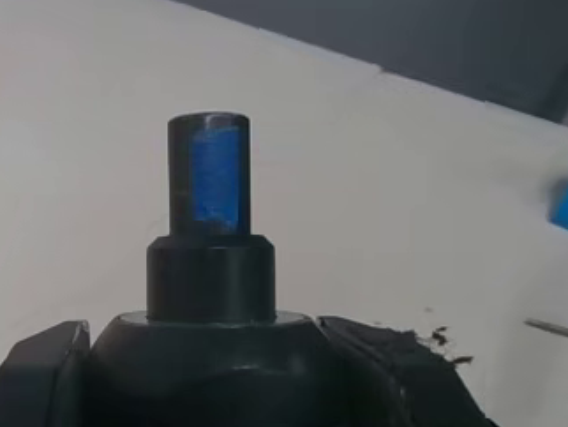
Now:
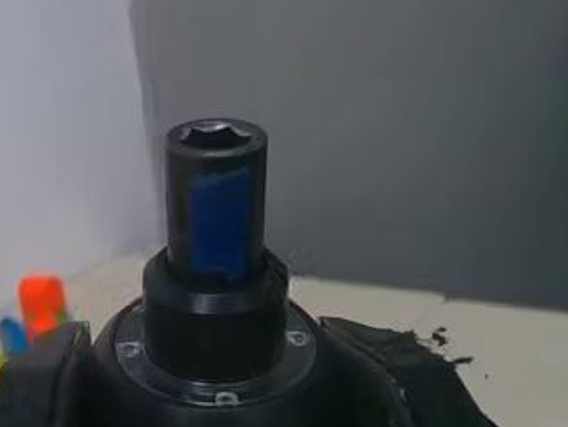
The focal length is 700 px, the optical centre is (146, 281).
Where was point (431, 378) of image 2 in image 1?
on the gripper
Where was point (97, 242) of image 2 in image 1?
out of view
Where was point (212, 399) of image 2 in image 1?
moved
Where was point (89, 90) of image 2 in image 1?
out of view
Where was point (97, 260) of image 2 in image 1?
out of view
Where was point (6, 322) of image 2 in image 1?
out of view
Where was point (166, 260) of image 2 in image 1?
on the gripper
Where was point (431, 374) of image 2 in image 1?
on the gripper
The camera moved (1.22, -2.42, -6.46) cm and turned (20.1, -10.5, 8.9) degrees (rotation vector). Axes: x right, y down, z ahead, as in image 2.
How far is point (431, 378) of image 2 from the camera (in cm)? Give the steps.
In image 1: it moves with the camera, so can't triangulate
Depth by eye ≈ 7.4 cm
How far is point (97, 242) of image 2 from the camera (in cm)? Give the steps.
In image 1: out of view, so can't triangulate
Depth by eye ≈ 85.8 cm
